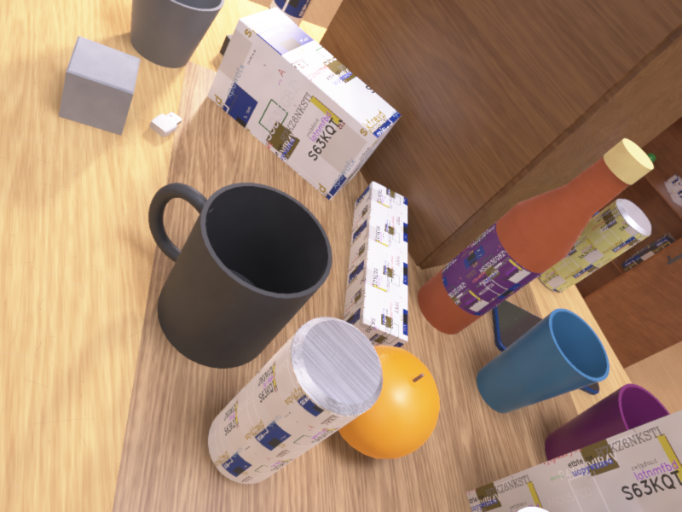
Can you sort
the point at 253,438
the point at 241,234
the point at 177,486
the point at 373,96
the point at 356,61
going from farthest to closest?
the point at 356,61 → the point at 373,96 → the point at 241,234 → the point at 177,486 → the point at 253,438

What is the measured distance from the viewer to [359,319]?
1.386 feet

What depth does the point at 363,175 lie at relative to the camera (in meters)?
0.594

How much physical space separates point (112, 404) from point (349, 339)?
0.535ft

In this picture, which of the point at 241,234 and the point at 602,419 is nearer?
the point at 241,234

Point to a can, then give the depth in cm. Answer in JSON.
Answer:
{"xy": [296, 400], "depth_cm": 24.7}

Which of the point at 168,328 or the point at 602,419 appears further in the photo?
the point at 602,419

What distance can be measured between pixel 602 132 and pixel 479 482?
31.5 centimetres

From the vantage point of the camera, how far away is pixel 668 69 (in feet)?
1.292

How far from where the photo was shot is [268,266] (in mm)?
403

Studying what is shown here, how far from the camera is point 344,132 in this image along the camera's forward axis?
488 mm

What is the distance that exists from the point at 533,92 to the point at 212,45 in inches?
14.33

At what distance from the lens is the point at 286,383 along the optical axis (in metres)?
0.250

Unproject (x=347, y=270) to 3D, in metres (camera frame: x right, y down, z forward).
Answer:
(0.006, 0.014, 0.492)

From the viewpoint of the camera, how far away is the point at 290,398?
0.250 meters

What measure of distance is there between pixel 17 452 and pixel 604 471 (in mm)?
346

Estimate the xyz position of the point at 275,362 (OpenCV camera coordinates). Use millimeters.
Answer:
(-33, 54, 264)

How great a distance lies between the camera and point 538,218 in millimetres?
414
